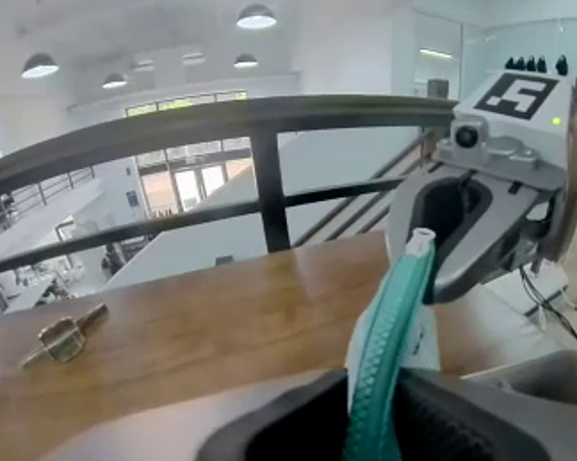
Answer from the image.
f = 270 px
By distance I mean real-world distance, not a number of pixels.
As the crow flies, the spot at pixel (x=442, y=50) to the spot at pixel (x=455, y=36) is 283 mm.
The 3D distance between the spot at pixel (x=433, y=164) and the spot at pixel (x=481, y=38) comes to 4326 mm.
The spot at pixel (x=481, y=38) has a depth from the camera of 2602 mm.
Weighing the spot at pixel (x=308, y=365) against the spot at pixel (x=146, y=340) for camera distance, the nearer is the spot at pixel (x=308, y=365).
